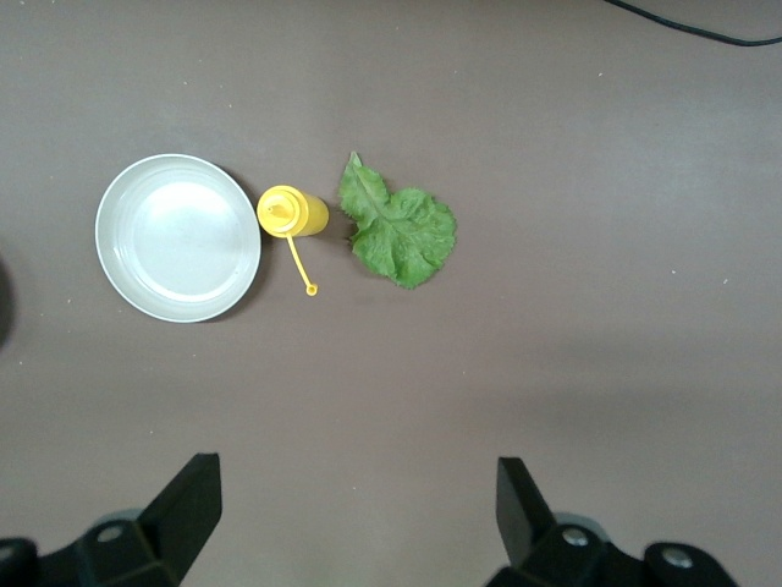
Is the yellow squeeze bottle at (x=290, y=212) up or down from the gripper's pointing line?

up

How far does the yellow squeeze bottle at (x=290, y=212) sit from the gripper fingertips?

about 0.307 m

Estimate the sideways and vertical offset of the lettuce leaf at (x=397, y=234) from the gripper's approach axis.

right: 0.019 m and up: 0.085 m

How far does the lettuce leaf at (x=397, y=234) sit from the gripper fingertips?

about 0.419 m

